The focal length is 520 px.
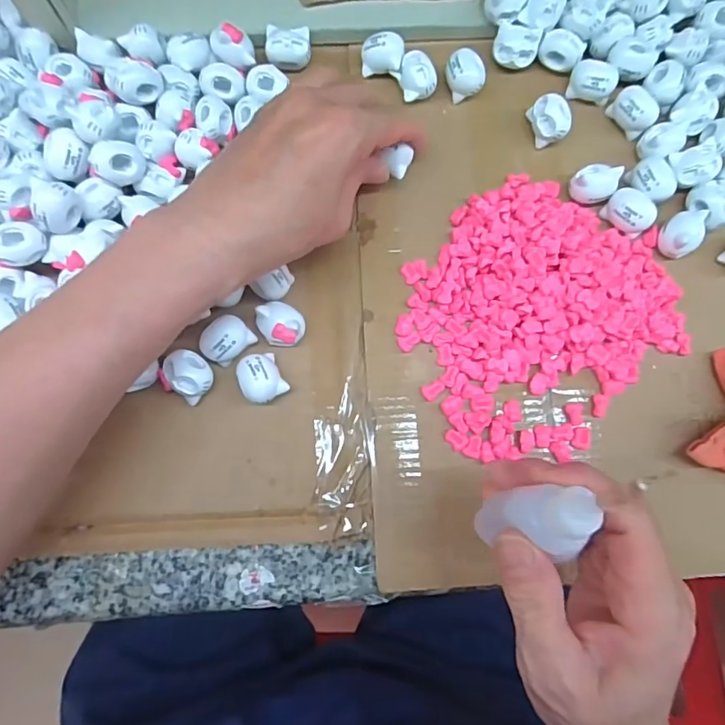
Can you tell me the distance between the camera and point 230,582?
267 mm

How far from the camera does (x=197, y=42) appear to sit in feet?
0.99

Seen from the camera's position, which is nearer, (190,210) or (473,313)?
(190,210)

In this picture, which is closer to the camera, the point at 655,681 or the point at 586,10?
the point at 655,681

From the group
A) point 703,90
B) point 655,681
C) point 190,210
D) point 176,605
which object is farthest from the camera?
point 703,90

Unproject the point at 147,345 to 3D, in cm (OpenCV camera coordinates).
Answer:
(-8.7, -0.7, 21.3)

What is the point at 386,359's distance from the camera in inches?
11.10

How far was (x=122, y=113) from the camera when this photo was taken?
0.29 meters

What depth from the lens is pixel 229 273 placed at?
218 mm

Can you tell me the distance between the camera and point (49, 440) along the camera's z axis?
0.19 metres

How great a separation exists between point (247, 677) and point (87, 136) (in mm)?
363

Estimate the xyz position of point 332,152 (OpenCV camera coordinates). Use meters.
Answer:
(-0.013, -0.090, 0.225)

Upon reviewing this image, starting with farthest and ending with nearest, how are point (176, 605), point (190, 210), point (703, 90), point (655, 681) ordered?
point (703, 90) > point (176, 605) > point (190, 210) > point (655, 681)

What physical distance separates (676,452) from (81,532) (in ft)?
1.03

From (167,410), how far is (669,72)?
34.0 cm

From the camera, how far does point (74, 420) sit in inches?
7.90

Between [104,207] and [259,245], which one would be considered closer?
[259,245]

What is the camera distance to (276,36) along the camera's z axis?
0.30 meters

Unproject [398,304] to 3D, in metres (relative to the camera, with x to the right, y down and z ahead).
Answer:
(0.019, -0.032, 0.286)

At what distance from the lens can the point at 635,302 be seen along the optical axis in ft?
0.92

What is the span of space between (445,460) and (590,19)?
0.26 m

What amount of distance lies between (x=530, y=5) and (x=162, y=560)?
368mm

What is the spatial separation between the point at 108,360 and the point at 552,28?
303 mm
